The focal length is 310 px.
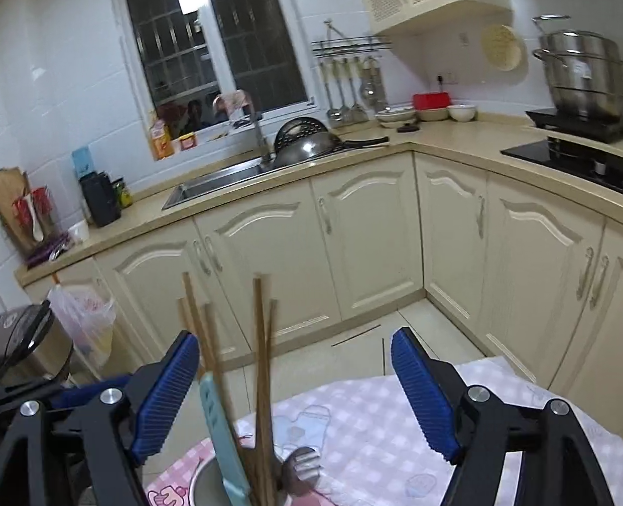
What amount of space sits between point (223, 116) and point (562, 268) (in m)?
1.607

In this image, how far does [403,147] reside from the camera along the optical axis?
3.625 feet

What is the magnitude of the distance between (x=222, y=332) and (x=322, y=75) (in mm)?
1352

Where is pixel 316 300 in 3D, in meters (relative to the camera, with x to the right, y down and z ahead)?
(0.022, 0.198, 1.291)

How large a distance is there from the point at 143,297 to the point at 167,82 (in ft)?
3.605

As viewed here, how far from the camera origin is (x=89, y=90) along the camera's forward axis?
1098 mm

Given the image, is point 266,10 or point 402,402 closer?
point 402,402

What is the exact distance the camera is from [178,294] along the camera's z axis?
110.5 cm

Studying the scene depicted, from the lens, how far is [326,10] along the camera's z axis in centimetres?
128.7

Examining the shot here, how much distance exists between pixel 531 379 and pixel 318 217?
0.967 m

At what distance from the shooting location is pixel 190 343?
10.6 cm

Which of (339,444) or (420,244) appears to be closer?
(339,444)

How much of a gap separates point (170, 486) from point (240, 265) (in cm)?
90.7

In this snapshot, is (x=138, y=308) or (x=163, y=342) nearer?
(x=138, y=308)

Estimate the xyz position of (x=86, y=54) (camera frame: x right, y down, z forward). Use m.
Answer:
(-1.122, -1.009, 1.011)

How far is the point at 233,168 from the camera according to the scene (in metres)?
1.395

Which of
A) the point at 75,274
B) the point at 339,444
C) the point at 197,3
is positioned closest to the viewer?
the point at 339,444

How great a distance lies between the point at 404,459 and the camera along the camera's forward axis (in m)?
0.249

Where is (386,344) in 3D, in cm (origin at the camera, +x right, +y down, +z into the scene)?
(33.1, 40.2, 130.0)

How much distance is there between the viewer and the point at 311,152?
1.167m

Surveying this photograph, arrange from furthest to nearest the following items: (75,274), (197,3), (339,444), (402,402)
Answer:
(197,3), (75,274), (402,402), (339,444)

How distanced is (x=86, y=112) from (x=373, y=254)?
5.117 feet

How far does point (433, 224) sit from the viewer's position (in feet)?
3.855
